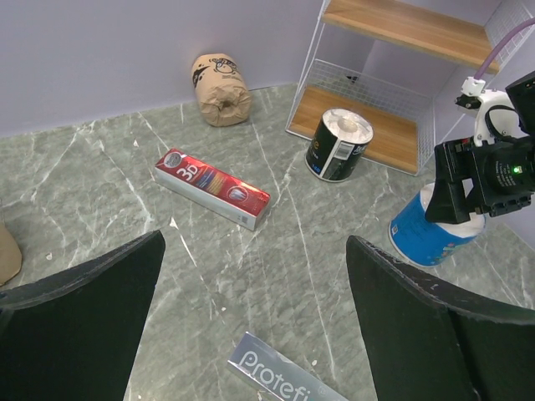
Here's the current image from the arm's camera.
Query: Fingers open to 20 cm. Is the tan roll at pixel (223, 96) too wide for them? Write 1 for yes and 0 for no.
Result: 0
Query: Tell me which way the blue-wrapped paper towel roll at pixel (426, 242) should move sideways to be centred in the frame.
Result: left
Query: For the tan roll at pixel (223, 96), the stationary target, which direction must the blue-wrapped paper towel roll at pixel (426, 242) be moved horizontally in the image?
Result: left
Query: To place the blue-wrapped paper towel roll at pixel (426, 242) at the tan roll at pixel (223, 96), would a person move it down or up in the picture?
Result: up
